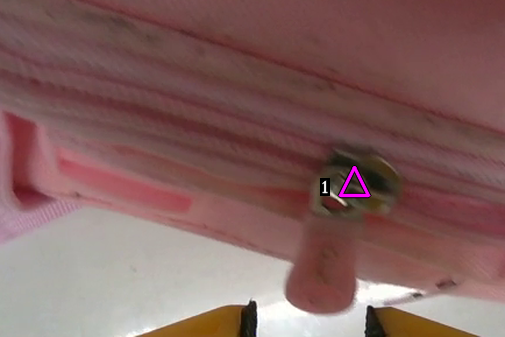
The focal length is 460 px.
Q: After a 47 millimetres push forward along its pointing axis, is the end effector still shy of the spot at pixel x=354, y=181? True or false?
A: false
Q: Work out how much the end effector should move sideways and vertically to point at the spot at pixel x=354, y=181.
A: 10 millimetres right and 20 millimetres up should do it.
